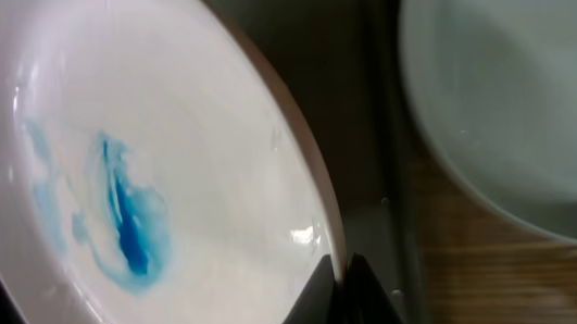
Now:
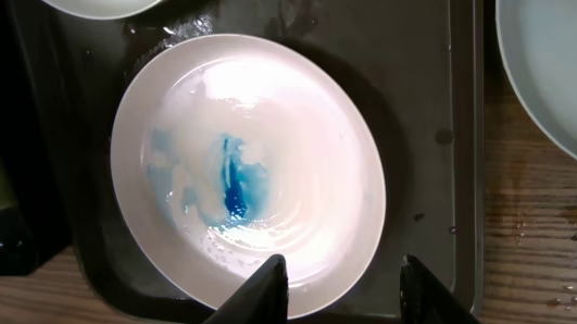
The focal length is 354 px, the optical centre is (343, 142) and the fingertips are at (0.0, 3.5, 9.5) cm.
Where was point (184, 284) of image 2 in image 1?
out of view
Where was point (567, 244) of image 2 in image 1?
[523, 301]
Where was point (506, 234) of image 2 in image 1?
[456, 294]
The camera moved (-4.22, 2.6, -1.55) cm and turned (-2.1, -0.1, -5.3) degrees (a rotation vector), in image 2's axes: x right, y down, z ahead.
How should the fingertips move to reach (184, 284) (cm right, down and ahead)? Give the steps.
Match in image 1: out of view, so can't triangulate
Depth by eye: about 25.6 cm
Right of the camera: about -11.6 cm
Down from the camera: about 10.4 cm
Offset = (right, down, depth) - fingertips = (-11.6, 10.4, 25.6) - (0.0, 3.5, 9.5) = (-11.6, 6.9, 16.1) cm
Would closing now pinch that exact spot? no
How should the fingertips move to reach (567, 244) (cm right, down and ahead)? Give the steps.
Match in image 1: (523, 301)
Lens distortion: small
With the camera's turn undone = (523, 301) rotated by (2.1, 0.1, 5.3) degrees = (506, 301)
Disparity in x = 506 - 567 = -61 px
Pixels from centre = 506 - 343 = 163 px
Depth = (focal length * move right - pixels from centre * move ahead) / disparity = (354 * (-4.22) - 163 * (-1.55)) / (-61) = (-1493.88 - (-252.65)) / (-61) = -1241.23 / (-61) = 20.3 cm
Right of the camera: about 13.0 cm
Down from the camera: about 5.9 cm
Offset = (right, down, depth) - fingertips = (13.0, 5.9, 20.3) - (0.0, 3.5, 9.5) = (13.0, 2.4, 10.8) cm
Would closing now pinch that exact spot? no
